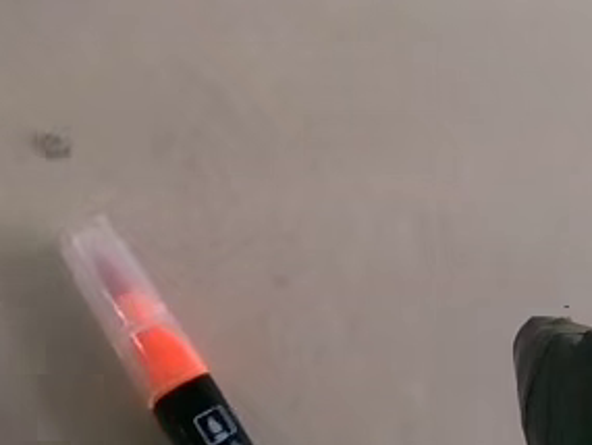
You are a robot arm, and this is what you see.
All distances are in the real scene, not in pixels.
[request] How far is point 572,200 to point 478,258? Tell me briefly.
[reply] From point 572,200 to point 478,258 it is 0.025 m.
[request] camera distance: point 196,339 less than point 366,109?
[reply] Yes
[request] Give me the depth of point 462,242. Tell me briefly.
[reply] The camera depth at point 462,242 is 0.156 m.
[request] How much depth separates point 96,364 from point 572,200? Use a full sentence.
[reply] Taking point 96,364 as the reference, point 572,200 is farther away by 0.038 m.
[request] Distance of point 250,30 from the lens? Tell me briefly.
[reply] Point 250,30 sits 0.174 m from the camera.
[request] How far is point 250,30 away from point 462,242? Use a full sentence.
[reply] In the real scene, point 250,30 and point 462,242 are separated by 0.062 m, point to point.
